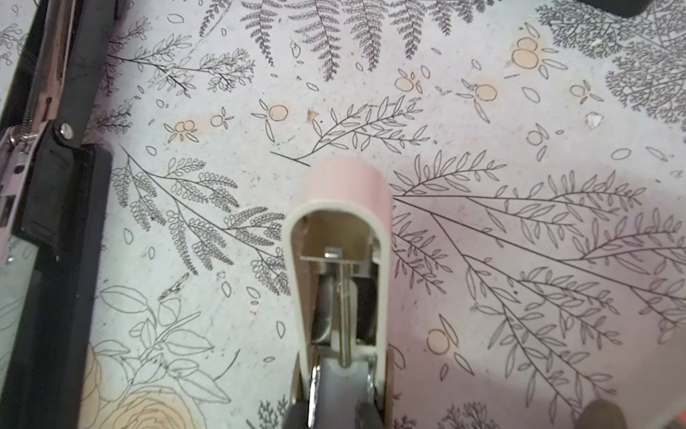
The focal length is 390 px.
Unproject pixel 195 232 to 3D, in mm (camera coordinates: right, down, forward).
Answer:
(-58, 7, 153)

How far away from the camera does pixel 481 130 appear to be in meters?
0.159

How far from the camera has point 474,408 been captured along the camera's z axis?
12.3cm

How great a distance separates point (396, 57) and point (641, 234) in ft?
0.372

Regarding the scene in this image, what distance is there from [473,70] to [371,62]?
0.044m

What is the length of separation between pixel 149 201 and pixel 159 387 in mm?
67

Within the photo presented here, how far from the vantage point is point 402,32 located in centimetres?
18.2

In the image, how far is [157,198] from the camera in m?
0.160

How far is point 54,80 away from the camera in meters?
0.154

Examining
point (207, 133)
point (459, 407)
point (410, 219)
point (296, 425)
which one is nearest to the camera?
point (296, 425)

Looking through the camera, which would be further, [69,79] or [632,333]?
[69,79]

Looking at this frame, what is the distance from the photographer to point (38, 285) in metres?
0.134

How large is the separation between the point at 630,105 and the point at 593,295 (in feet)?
0.249

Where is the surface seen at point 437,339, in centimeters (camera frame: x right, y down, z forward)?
(3.1, 3.8, 13.1)

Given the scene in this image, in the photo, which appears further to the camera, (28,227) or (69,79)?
(69,79)

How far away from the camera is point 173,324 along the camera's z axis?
0.140m

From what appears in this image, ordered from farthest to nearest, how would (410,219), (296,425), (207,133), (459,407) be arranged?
(207,133), (410,219), (459,407), (296,425)

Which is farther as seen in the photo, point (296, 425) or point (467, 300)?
point (467, 300)

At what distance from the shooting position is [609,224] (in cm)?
14.0

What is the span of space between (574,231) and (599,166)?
0.028 m

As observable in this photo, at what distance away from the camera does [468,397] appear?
0.406ft

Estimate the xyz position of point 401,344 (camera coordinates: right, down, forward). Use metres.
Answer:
(0.019, 0.040, 0.131)

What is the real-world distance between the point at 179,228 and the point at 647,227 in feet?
0.557
